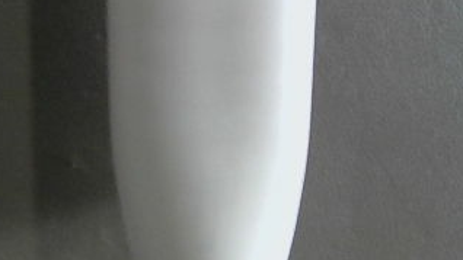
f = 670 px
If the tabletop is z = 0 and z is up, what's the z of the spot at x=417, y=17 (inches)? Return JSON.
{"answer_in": 0.0}
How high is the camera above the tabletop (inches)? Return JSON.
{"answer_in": 7.5}
